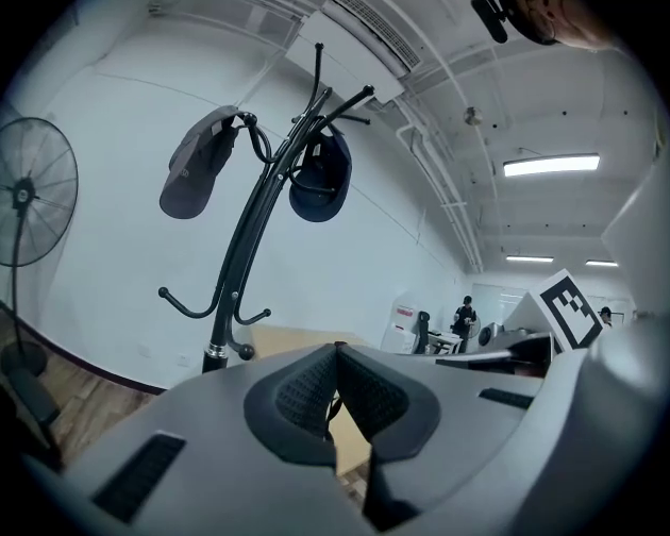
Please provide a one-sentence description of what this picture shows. A wide-angle view from a gripper shows a black stand with two caps hanging on it in a white-walled room, with ceiling lights overhead and people in the background.
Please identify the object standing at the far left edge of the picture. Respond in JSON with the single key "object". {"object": "fan"}
Distance of the grey cap near <199, 167> from the lens, in feet? Leave out the unit. 1.0
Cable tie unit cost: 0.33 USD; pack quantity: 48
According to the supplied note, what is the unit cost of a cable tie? 0.33 USD
How far apart are point <442, 147> and the dark blue cap near <320, 178> in real space, point to point, in feet? Leave out the unit. 7.6
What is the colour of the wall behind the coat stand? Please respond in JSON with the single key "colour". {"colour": "white"}
Can you tell me which is farther away, the dark blue cap near <320, 178> or point <405, 190>? point <405, 190>
Which is closer to where the photo was taken from, point <269, 254> or the rack near <241, 241>? rack near <241, 241>
